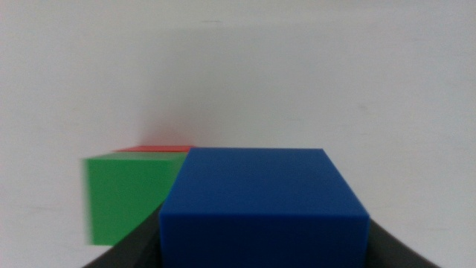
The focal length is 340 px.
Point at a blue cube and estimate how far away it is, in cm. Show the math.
Location: (263, 209)
Edge pixels: (162, 208), (364, 208)
Span in pixels = 364 - 162 = 202 px
Actual span ≈ 5.8 cm
Distance from the camera = focal length * actual span / span in pixels = 340 * 5.8 / 202 = 9.8 cm
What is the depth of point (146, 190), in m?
0.183
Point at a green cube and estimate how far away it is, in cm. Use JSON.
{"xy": [129, 178], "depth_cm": 18.3}
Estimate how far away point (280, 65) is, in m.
0.282
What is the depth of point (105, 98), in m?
0.285
